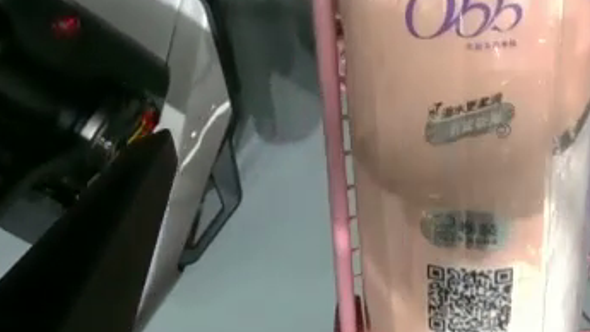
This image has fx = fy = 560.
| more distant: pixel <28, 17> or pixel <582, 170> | Pixel <28, 17>. |
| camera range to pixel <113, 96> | 75.0 cm. |
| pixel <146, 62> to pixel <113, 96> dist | 9.5 cm. |
